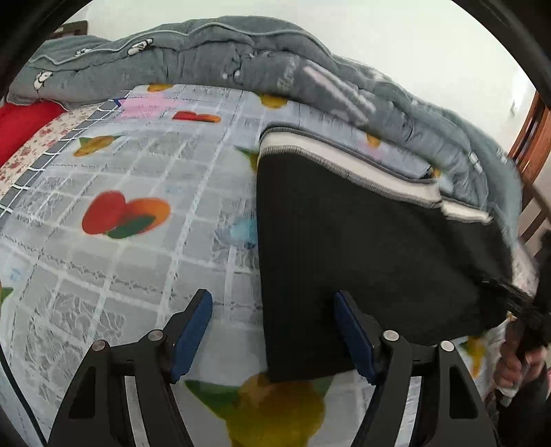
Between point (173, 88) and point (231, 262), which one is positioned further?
point (173, 88)

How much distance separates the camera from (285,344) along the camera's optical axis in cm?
10.4

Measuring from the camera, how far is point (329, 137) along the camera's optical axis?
0.363 metres

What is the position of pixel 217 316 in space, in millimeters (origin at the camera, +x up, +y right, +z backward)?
(-44, -31, -111)

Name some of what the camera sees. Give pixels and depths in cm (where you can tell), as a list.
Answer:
- red pillow [24,127]
- fruit-print bedsheet [121,206]: 14.1 cm
- black pants [362,241]: 16.0 cm
- bunched-up grey quilt [241,58]: 32.4 cm
- white-and-grey waistband [344,162]: 21.7 cm

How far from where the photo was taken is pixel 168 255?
0.127 meters

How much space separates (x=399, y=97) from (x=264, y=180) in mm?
454

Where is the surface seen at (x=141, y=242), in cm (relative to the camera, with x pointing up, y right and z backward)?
(-0.3, -9.0, -12.7)

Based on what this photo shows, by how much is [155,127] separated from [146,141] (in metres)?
0.047

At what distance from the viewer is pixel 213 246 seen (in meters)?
0.141

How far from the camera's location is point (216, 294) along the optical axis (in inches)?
4.72

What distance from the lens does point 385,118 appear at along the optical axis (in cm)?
36.5

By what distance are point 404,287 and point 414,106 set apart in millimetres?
488

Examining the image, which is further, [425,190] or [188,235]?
[425,190]

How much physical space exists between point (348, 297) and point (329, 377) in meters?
0.049

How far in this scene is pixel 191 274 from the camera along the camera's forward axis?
0.404ft

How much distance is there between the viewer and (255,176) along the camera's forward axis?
20.4 centimetres

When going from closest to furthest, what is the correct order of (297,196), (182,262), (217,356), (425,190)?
1. (217,356)
2. (182,262)
3. (297,196)
4. (425,190)
